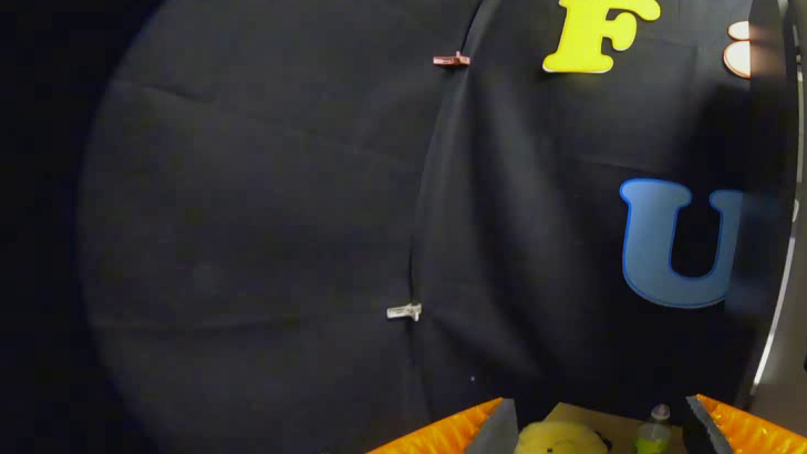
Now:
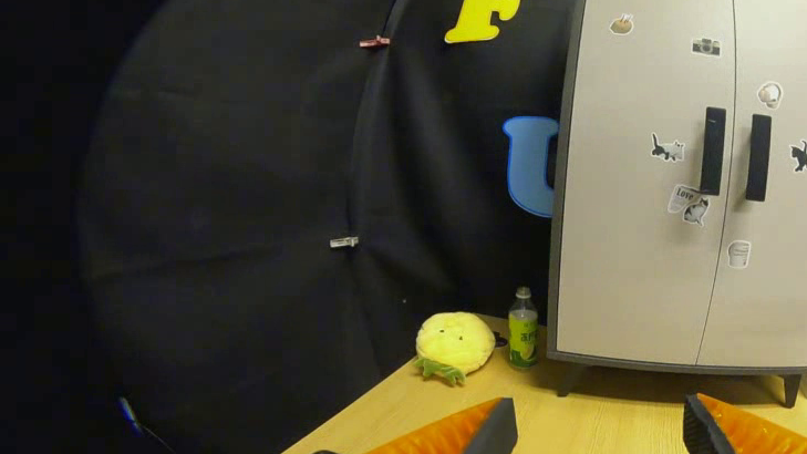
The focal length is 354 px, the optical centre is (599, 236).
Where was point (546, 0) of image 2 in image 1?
[667, 31]
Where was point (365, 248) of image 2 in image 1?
[430, 318]
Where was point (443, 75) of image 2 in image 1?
[538, 113]
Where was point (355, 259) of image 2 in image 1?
[417, 332]
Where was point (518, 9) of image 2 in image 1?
[635, 38]
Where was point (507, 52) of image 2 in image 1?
[620, 92]
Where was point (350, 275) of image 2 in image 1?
[409, 350]
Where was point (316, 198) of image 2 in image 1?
[368, 257]
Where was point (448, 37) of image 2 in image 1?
[548, 63]
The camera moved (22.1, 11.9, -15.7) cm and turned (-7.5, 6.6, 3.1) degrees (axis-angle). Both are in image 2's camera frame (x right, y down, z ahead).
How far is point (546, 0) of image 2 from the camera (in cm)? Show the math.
Same point in image 1: (667, 31)
Lens distortion: too large to triangulate
Estimated depth ≈ 84.9 cm
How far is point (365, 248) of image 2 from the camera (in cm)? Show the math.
Same point in image 1: (430, 318)
Lens distortion: too large to triangulate
Estimated depth ≈ 95.4 cm
